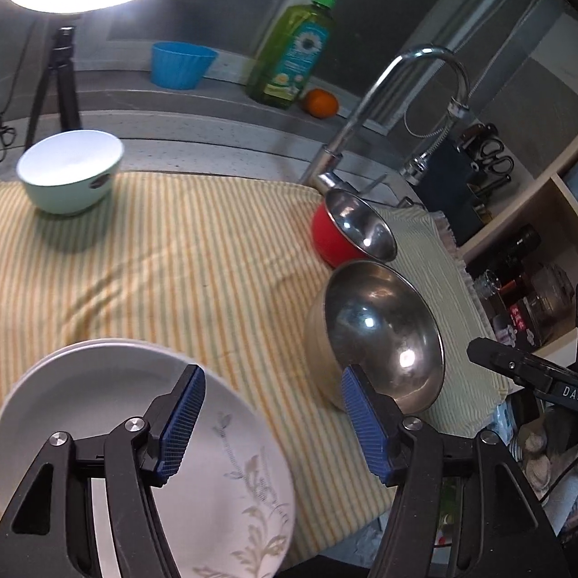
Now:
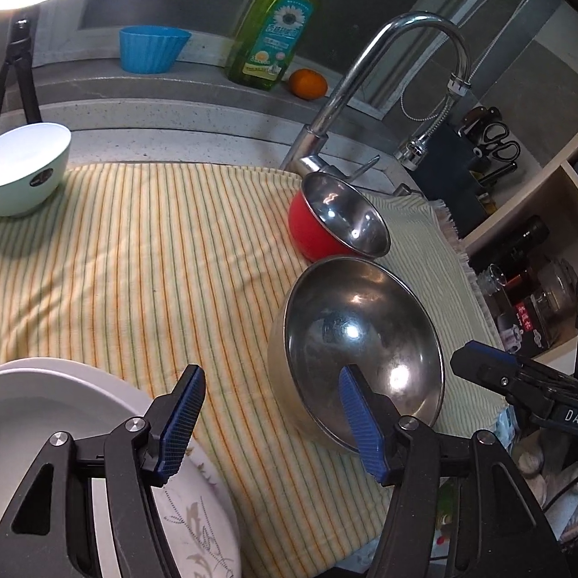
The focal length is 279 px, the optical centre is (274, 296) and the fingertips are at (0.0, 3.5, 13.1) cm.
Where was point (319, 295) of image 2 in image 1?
[343, 291]
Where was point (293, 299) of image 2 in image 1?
[325, 293]
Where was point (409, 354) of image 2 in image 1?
[415, 341]
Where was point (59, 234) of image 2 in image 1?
[112, 233]
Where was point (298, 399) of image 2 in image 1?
[330, 375]
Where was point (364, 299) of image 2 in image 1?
[379, 295]
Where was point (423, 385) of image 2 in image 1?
[426, 366]
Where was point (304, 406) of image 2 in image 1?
[334, 380]
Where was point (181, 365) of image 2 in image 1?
[230, 348]
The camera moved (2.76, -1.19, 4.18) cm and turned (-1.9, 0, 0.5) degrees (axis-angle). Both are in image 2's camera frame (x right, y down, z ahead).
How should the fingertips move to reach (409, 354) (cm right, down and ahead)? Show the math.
Same point in image 1: (415, 341)
Lens distortion: large, but it has little effect on this depth
Without the rotation = (415, 341) rotated by (1.9, 0, -0.5) degrees = (415, 330)
Shift in y = 330 - 354 = -24 px
Pixels from centre = 330 - 296 = 34 px
Depth = (focal length * move down - pixels from centre * move ahead) / shift = (279 * (-1.19) - 34 * 4.18) / (-24) = (-332.01 - 142.12) / (-24) = -474.13 / (-24) = 19.8 cm
Right of the camera: about 10.6 cm
Down from the camera: about 4.6 cm
From the fingertips = (right, down, depth) - fingertips = (10.6, 4.6, 19.8) - (0.0, 3.5, 13.1) = (10.6, 1.1, 6.7) cm
Between the fingers? no
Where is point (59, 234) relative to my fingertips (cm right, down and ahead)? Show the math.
Same point in image 1: (112, 233)
Lens distortion: too large to triangulate
Depth: about 17.2 cm
Right of the camera: about -17.5 cm
Down from the camera: about -5.1 cm
From the fingertips = (right, down, depth) - fingertips = (-17.5, -5.1, 17.2) - (0.0, 3.5, 13.1) = (-17.5, -8.6, 4.1) cm
Between the fingers? no
